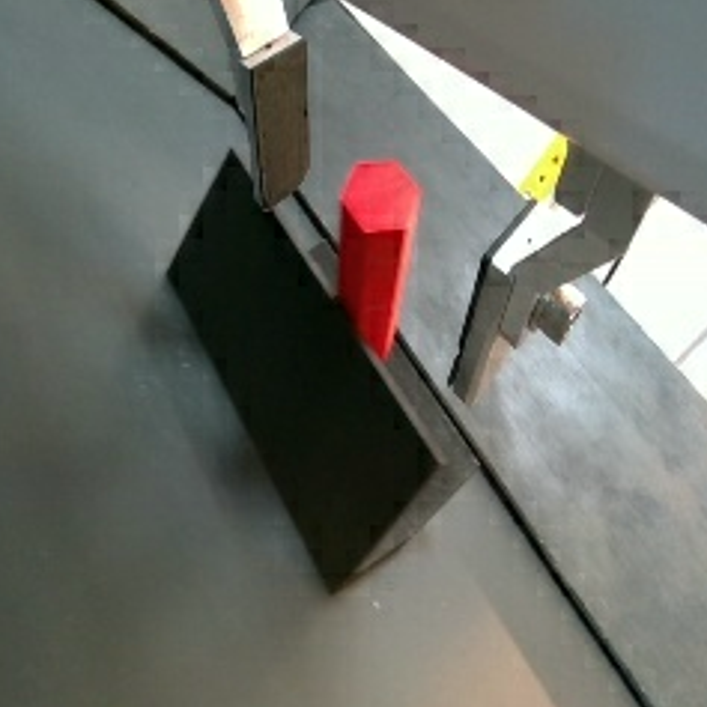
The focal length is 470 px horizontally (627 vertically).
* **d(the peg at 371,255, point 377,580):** 9.1 cm
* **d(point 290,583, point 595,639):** 26.8 cm
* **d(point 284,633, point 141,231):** 14.1 cm
